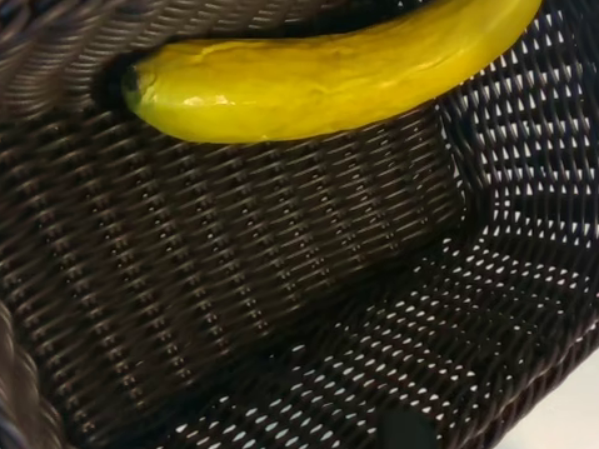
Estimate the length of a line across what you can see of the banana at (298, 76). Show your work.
Physical span ≈ 13.4 cm
Edge pixels: (143, 118), (536, 13)
Span in pixels = √((536 − 143)² + (118 − 13)²) = 407 px
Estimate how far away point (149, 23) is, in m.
0.166
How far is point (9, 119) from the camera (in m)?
0.186
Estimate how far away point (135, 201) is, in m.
0.206
